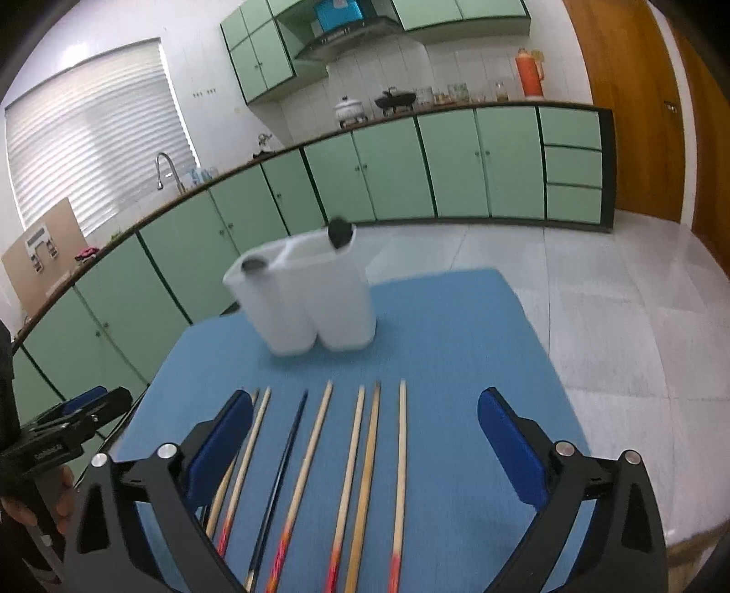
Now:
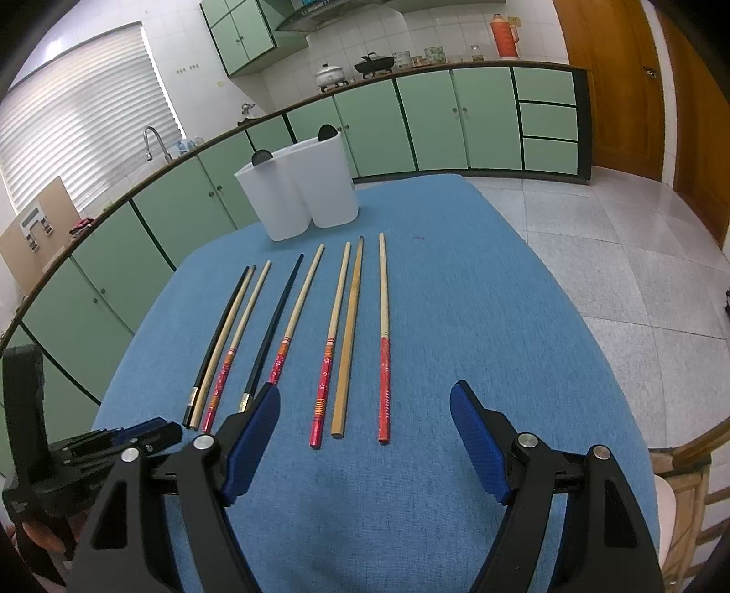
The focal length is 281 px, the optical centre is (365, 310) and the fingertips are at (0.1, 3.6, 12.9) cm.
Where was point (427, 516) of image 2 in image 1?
out of view
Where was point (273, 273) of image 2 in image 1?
[271, 412]
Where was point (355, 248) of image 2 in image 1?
[370, 399]
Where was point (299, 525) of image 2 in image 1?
out of view
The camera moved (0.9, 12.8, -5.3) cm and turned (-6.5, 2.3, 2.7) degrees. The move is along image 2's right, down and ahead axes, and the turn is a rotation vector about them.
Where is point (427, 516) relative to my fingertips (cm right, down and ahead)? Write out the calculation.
Match in image 1: out of view, so can't triangulate
Depth ≈ 11.7 cm
Right of the camera ≈ 3.3 cm
Down from the camera ≈ 10.9 cm
From the fingertips = (right, down, depth) - fingertips = (3.3, 10.9, 11.7) - (0.1, 3.6, 12.9) = (3.2, 7.3, -1.2) cm
Is that point where the fingertips would close? no
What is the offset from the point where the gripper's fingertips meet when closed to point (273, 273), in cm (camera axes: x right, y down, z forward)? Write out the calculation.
Match in image 1: (271, 412)
Lens distortion: too large to triangulate
Depth ≈ 34.1 cm
Right of the camera ≈ -11.7 cm
Down from the camera ≈ -4.8 cm
From the fingertips = (right, down, depth) - fingertips = (-11.7, -4.8, 34.1) - (0.1, 3.6, 12.9) = (-11.8, -8.4, 21.2) cm
Is that point where the fingertips would close? no
